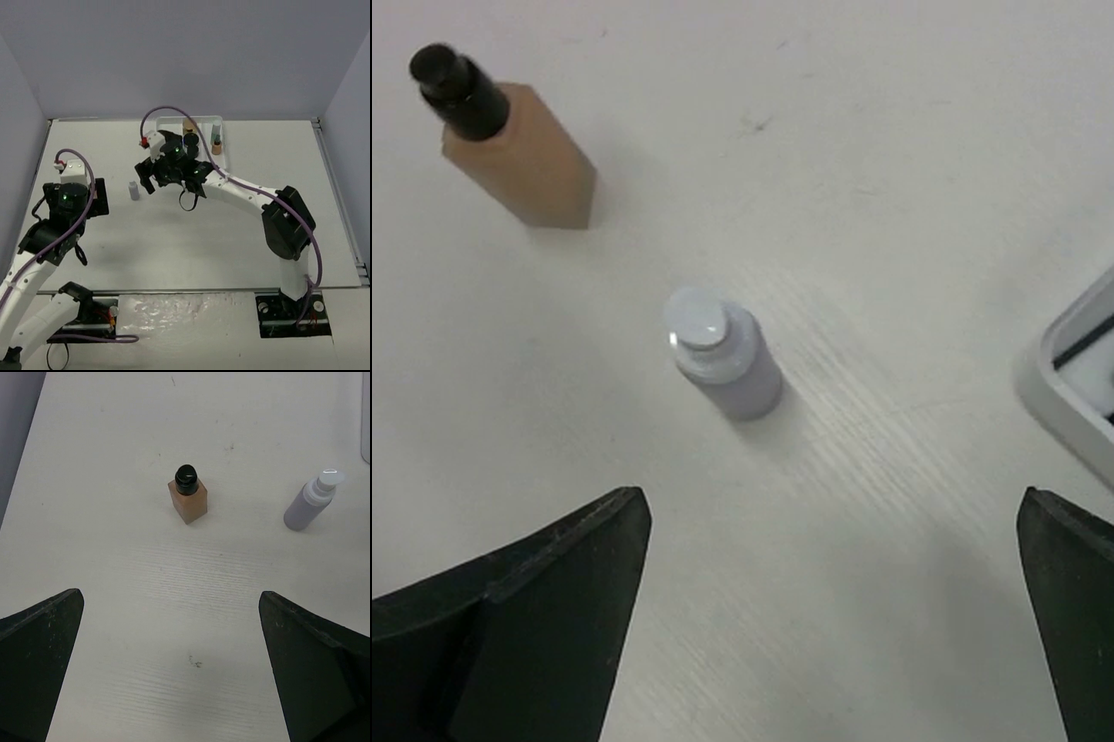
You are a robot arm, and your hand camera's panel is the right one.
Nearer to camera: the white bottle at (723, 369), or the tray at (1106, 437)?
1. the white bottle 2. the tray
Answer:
1
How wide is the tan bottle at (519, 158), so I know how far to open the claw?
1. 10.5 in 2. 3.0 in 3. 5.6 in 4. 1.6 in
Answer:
4
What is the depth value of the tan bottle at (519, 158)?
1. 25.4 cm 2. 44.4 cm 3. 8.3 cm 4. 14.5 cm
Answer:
1
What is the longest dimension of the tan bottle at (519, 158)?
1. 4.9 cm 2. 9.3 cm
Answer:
2
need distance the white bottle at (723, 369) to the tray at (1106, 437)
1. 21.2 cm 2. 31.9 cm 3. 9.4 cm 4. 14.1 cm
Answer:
4
